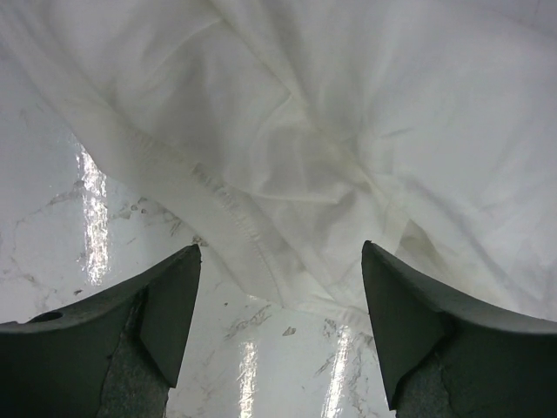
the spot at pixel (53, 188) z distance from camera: 18 cm
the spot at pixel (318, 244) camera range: 25 cm
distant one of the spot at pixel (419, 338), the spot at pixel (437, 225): the spot at pixel (437, 225)
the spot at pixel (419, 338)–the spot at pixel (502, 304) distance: 20 cm
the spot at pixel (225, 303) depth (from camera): 23 cm
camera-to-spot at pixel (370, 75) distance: 19 cm
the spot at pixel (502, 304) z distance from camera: 24 cm
